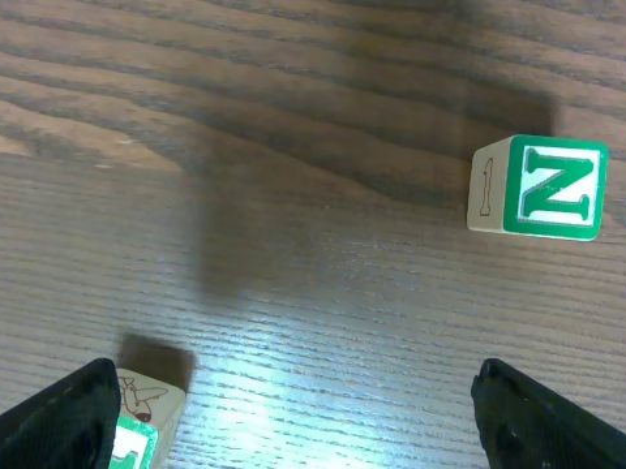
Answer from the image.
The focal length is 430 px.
Lining the jaws up with the cube at pixel <537, 180> requires a translation of 2.9 inches right and 1.3 inches up.
Moving straight along its axis, the tool tip reaches the level of the cube at pixel <537, 180> after 1.9 inches.
